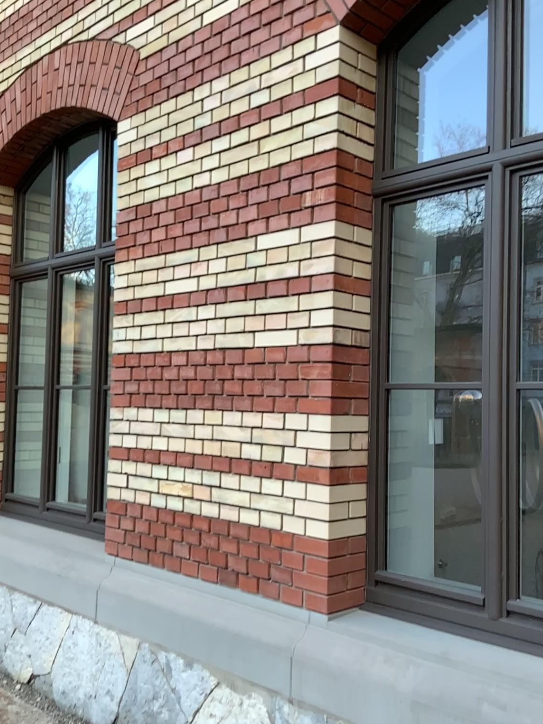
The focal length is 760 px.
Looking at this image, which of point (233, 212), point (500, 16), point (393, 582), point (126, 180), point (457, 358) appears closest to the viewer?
point (500, 16)

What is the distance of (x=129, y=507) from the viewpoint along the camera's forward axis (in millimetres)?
3881

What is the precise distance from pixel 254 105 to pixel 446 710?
2.52m

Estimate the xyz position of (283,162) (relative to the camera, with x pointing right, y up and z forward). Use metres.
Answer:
(0.05, 0.85, 3.21)

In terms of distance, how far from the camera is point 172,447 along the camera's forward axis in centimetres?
364

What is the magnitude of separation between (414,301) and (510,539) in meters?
1.10

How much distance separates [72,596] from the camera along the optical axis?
3.99 m

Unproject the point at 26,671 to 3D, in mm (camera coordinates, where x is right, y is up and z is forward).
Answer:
(-1400, -1770, 4333)

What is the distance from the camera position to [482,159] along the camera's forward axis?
2.80m

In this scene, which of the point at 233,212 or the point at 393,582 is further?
the point at 233,212

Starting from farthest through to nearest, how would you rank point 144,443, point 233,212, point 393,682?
1. point 144,443
2. point 233,212
3. point 393,682

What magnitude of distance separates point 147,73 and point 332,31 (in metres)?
1.29

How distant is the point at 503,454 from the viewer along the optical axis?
2652 millimetres

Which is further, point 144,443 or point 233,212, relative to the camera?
point 144,443

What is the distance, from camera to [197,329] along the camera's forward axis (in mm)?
3552

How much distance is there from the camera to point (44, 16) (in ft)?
15.7

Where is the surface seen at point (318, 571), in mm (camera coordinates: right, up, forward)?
(185, -825, 2972)

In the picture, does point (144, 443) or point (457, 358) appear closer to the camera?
point (144, 443)

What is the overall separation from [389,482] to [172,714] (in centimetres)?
141

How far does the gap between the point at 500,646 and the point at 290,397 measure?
1.21 metres

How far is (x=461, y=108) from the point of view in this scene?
16.1 ft

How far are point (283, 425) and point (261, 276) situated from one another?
0.65 metres

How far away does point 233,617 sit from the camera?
10.4 ft
